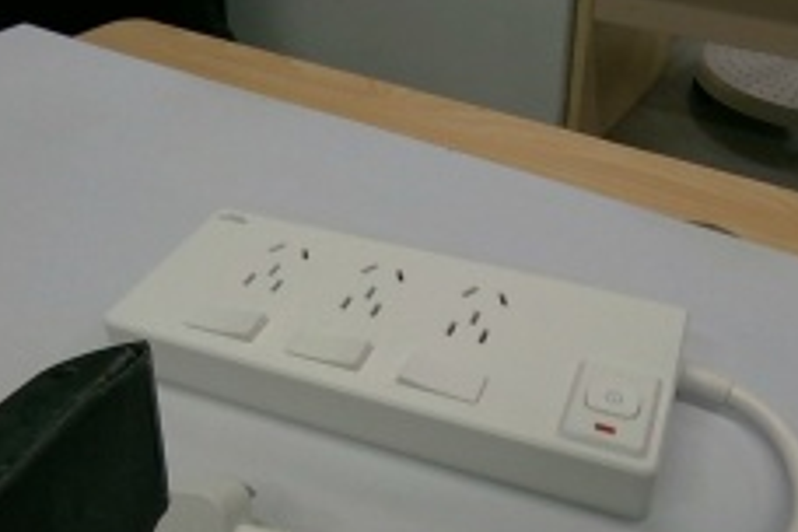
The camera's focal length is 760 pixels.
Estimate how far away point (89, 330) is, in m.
0.322
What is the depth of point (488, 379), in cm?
26.2
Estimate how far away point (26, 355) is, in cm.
31.0
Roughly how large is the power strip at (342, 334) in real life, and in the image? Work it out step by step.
Actual span ≈ 21.1 cm
Endpoints: (136, 283), (666, 415)
Apparent span = √((666 − 136)² + (415 − 283)²) = 546 px
